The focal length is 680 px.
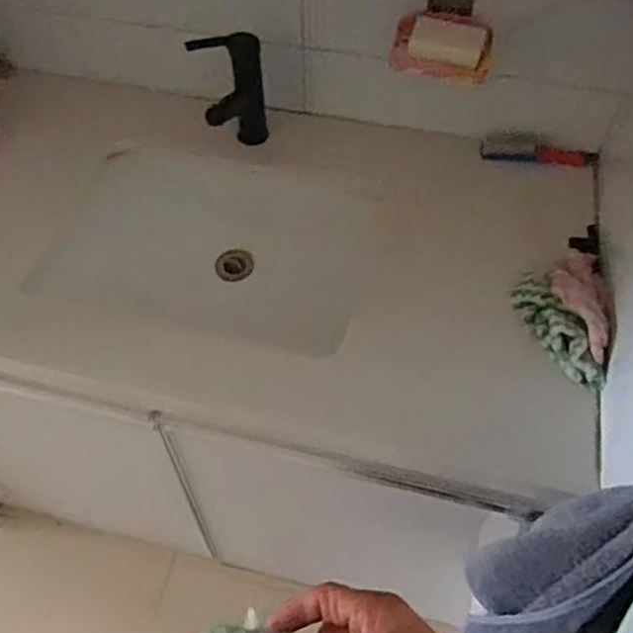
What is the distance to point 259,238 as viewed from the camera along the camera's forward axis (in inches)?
42.99

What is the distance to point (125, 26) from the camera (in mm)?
1022

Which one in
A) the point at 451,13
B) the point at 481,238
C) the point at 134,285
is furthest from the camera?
the point at 134,285

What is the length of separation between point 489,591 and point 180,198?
72.1 cm

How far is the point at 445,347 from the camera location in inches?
36.84

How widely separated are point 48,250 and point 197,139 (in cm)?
29.1

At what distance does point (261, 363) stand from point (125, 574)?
75.9 cm

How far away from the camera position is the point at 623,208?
851 mm

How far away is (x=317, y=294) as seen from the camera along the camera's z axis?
1058 mm

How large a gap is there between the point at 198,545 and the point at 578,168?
105.7cm

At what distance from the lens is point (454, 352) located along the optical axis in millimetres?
925

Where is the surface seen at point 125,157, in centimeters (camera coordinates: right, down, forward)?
(-30.7, -25.5, 106.6)

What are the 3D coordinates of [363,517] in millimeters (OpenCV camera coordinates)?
(82, 351, 1215)

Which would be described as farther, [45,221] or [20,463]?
[20,463]

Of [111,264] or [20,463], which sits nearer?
[111,264]

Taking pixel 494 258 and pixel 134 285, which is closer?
pixel 494 258

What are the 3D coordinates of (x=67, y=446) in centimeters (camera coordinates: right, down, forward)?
(-53.8, 27.9, 147.2)

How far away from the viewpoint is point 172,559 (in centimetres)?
150.7

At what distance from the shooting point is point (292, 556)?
4.364ft

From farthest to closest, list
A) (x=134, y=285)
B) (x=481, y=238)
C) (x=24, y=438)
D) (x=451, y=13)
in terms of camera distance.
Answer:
(x=24, y=438)
(x=134, y=285)
(x=481, y=238)
(x=451, y=13)

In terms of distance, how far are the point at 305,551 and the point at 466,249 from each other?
0.68m

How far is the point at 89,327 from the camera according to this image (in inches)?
40.79

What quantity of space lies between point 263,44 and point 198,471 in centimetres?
82.1
